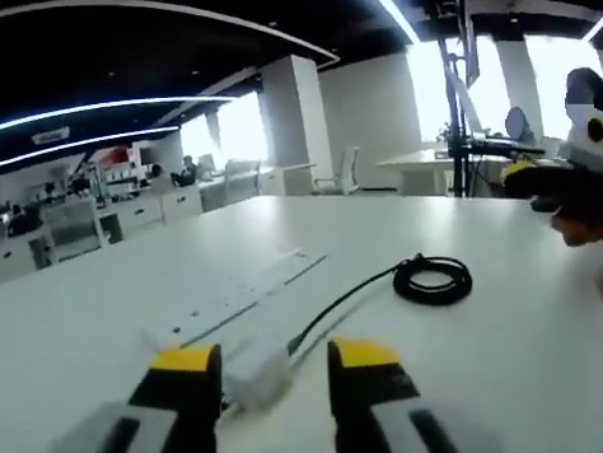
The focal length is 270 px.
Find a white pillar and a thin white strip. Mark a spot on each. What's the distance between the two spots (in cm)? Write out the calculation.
White pillar: pixel (291, 92), depth ≈ 423.4 cm
Thin white strip: pixel (144, 131), depth ≈ 580.3 cm
Difference across the image ≈ 342.2 cm
Depth difference = 580.3 - 423.4 = 156.9 cm
Distance = sqrt(difference across the image^2 + depth difference^2) = sqrt(342.2^2 + 156.9^2) = 376.5 cm
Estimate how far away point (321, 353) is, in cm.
21.1
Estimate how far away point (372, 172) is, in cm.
469.8
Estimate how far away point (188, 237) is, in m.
0.666
